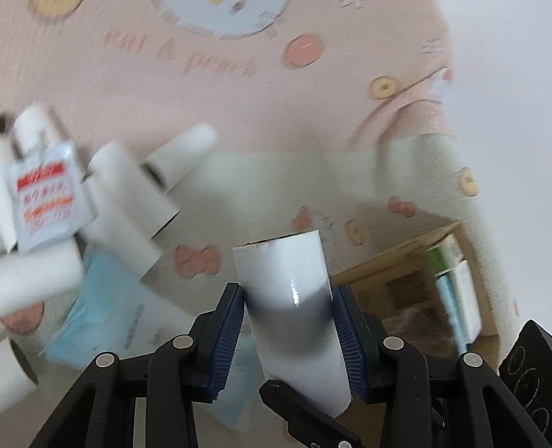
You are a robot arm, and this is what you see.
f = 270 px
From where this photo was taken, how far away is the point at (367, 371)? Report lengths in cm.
Roughly 6.9 centimeters.
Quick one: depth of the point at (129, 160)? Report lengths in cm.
Around 22.4 centimeters.
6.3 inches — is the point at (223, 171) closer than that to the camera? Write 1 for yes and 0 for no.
0
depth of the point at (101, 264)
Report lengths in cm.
18.0 centimeters.
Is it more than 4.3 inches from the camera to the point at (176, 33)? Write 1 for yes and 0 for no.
1
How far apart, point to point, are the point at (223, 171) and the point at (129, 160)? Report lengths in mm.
Roughly 147 millimeters in a straight line.
